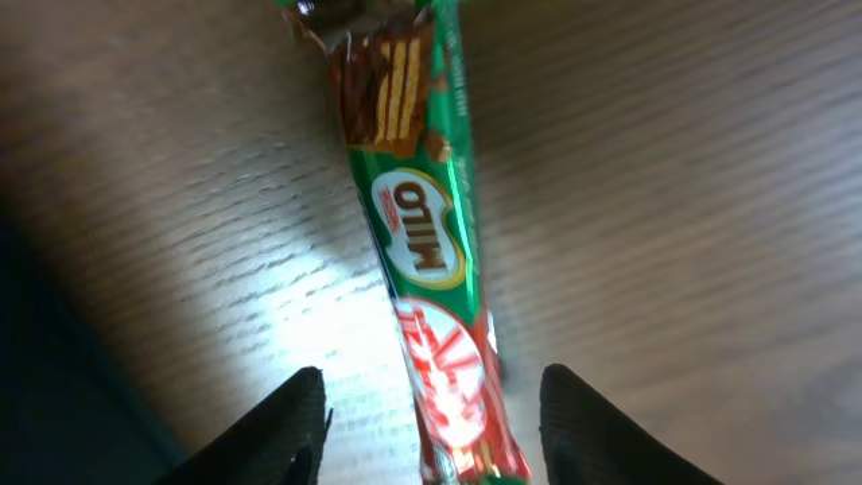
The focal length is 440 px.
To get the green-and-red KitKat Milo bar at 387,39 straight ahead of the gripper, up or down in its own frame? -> up
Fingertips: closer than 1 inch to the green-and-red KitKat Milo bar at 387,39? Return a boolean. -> false
